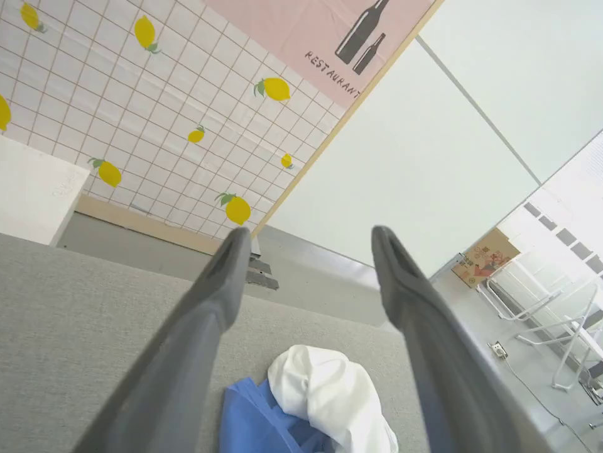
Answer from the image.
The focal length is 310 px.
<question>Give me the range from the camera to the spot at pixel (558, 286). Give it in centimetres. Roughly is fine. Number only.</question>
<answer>267</answer>
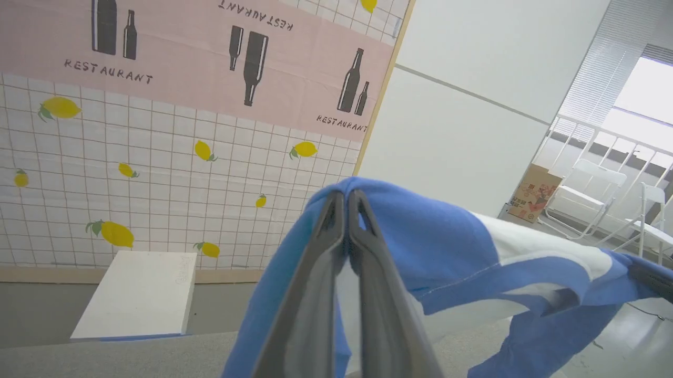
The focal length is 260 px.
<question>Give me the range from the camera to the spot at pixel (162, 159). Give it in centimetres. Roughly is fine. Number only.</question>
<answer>65</answer>
